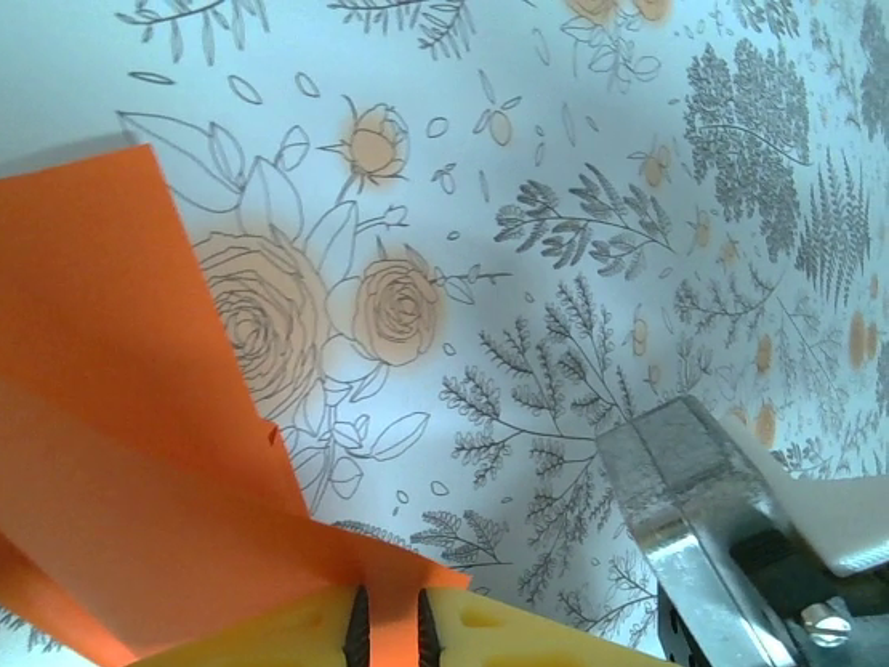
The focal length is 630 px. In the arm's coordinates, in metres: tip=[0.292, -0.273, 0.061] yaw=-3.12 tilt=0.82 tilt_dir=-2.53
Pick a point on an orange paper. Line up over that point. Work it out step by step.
Orange paper: pixel (56, 401)
Going straight down, the gripper lands at: (375, 606)
Error right in the image ≈ -0.035 m
Error up in the image ≈ 0.033 m
Image right, in the arm's axes = (cos(yaw), sin(yaw)) = (cos(-3.12), sin(-3.12)) = (-1.000, -0.022)
Image up, in the arm's axes = (-sin(yaw), cos(yaw)) = (0.022, -1.000)
Move = error right · image right + error up · image up = -0.035 · (-1.000, -0.022) + 0.033 · (0.022, -1.000) = (0.036, -0.032) m
Target = tip + move = (0.292, -0.273) + (0.036, -0.032) = (0.328, -0.305) m
Length of the move = √(0.036² + (-0.032)²) = 0.048 m
Lined up to begin with (within 0.02 m)? 0.048 ≥ 0.02, so no
